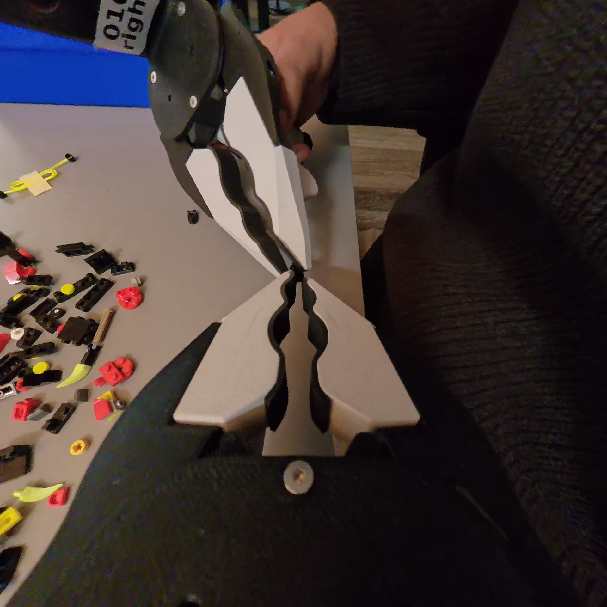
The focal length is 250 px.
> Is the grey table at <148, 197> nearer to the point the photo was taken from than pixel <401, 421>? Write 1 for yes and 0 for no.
0
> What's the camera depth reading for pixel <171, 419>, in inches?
2.5 in
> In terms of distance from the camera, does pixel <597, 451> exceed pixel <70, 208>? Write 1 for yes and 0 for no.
0
